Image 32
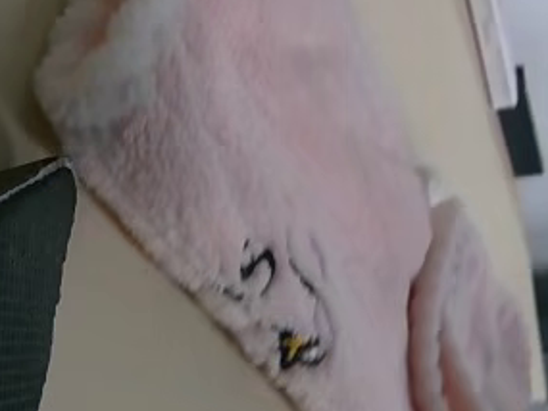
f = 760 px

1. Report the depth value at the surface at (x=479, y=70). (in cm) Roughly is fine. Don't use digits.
seventy-nine centimetres
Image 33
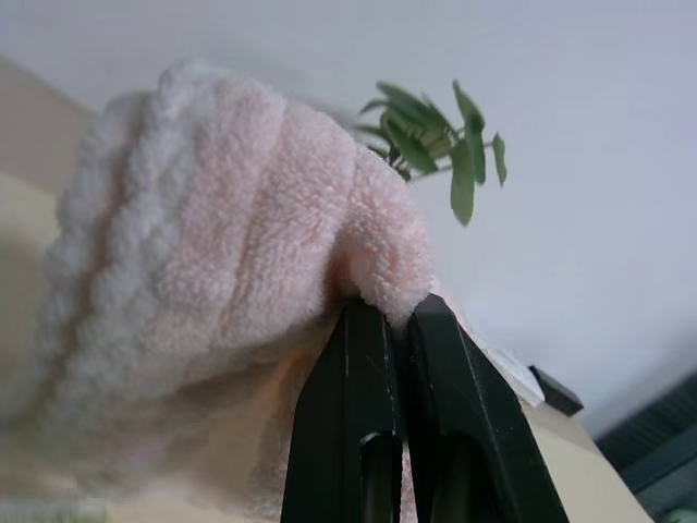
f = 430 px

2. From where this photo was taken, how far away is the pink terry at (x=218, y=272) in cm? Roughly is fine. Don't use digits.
seven centimetres
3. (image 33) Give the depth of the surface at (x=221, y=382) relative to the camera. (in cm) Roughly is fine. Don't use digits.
nine centimetres
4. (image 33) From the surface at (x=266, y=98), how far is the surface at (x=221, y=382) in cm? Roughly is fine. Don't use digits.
six centimetres
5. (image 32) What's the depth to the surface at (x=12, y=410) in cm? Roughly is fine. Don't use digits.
eight centimetres
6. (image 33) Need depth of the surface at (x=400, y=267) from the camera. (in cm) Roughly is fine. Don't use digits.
eight centimetres
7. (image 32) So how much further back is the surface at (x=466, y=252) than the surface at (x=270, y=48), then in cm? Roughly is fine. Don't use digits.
fifteen centimetres
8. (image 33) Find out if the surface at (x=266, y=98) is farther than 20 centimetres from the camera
nope
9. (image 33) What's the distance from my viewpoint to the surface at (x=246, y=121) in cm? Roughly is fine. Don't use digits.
seven centimetres
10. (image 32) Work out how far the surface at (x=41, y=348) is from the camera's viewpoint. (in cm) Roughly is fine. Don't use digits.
nine centimetres
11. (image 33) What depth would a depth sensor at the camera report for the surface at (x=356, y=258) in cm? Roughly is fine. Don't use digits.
eight centimetres
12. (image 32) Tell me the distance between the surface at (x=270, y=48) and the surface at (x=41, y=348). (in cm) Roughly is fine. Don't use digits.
eight centimetres
